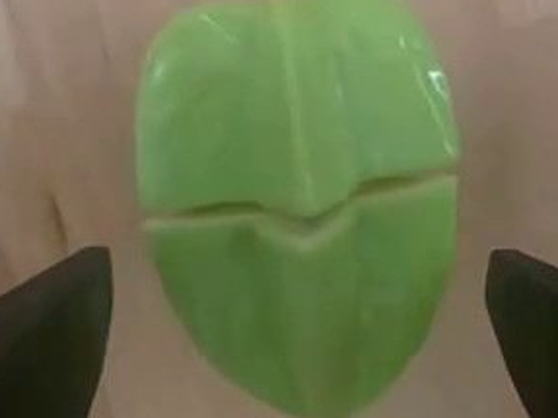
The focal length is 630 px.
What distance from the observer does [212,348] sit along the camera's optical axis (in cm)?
10.6

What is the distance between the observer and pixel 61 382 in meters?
0.083

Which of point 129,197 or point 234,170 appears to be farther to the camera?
point 129,197

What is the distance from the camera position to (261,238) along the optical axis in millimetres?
96

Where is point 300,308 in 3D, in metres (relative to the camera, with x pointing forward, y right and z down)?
(0.099, 0.003, 0.015)

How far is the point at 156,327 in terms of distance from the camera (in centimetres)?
13.4

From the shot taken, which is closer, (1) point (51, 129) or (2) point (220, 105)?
(2) point (220, 105)

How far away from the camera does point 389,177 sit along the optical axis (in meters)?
0.097

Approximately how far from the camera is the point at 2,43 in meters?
0.119

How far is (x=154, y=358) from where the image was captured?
0.445ft

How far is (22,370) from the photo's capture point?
71 mm

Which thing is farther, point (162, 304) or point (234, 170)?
point (162, 304)

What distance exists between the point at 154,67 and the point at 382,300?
1.98 inches

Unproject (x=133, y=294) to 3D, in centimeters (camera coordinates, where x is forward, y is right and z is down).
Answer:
(13.2, -3.1, 1.8)

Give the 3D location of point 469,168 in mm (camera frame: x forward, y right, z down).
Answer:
(128, 38, -8)

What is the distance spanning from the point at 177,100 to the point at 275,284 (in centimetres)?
3.2

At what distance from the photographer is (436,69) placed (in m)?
0.097

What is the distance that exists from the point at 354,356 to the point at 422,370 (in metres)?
0.041

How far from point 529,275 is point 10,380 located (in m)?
0.076
